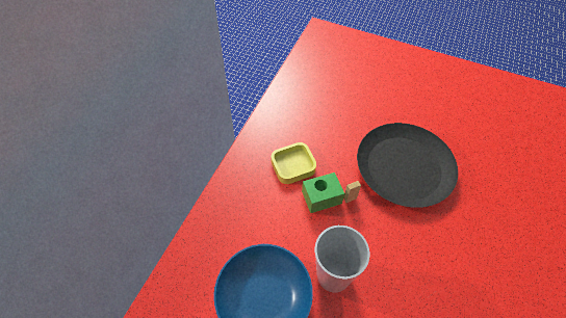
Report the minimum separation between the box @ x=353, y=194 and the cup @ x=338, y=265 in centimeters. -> 10.5
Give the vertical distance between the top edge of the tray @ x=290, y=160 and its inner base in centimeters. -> 1.5
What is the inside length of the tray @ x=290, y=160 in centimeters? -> 6.8
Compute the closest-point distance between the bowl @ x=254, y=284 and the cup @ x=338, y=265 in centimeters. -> 1.3
